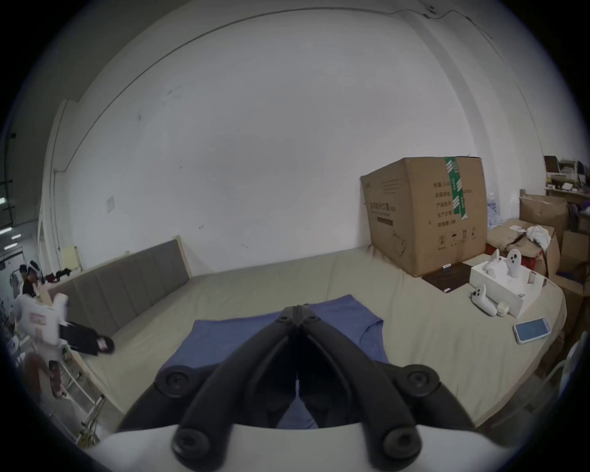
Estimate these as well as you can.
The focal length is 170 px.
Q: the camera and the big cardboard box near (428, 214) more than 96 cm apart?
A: no
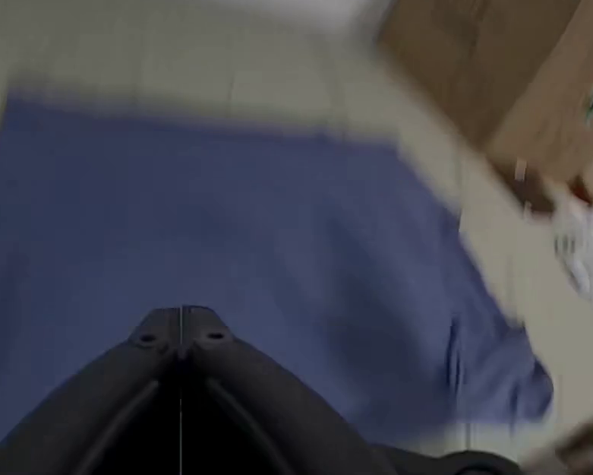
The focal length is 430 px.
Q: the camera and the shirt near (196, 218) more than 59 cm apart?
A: no
